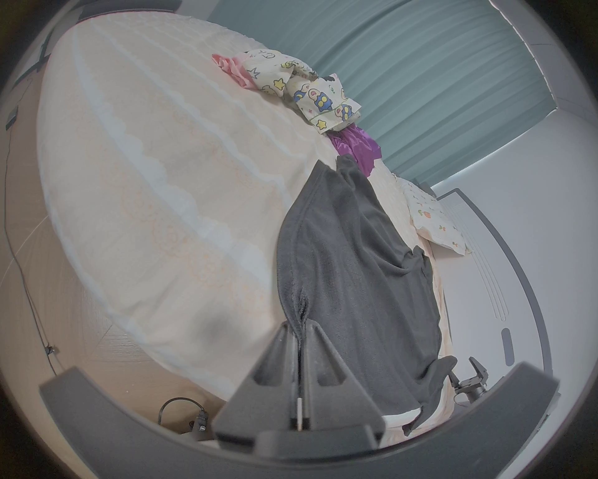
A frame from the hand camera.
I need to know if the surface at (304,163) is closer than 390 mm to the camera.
yes
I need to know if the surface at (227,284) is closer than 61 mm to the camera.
no
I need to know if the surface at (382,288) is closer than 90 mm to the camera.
no
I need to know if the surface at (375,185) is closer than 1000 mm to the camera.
yes
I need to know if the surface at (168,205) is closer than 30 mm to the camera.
no
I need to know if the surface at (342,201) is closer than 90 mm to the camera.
no
